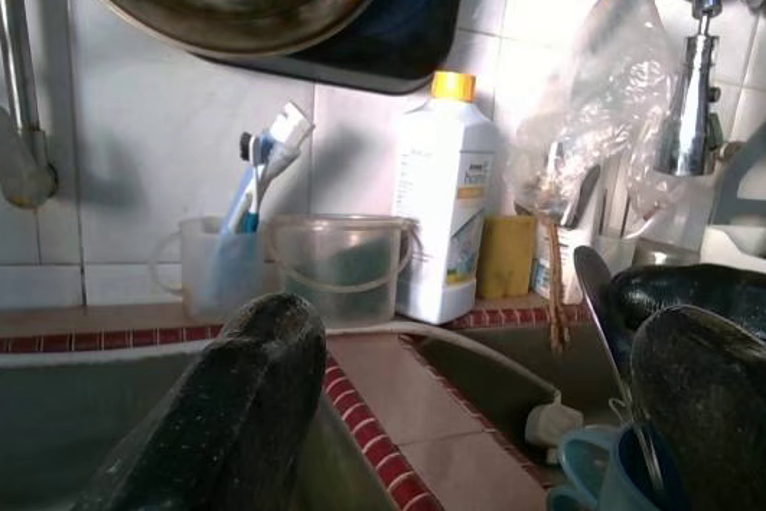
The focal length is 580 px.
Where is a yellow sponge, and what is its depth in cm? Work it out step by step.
Pixel: (508, 244)
Endpoints: (503, 296), (508, 217)
Size in pixels = √((508 - 503)² + (296 - 217)²) = 79 px
True size ≈ 8.9 cm
Depth = focal length · true size / size in pixels = 580 · 8.9 / 79 = 65.3 cm
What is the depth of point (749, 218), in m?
0.782
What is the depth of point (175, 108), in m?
0.481
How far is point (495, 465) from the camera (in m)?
0.338
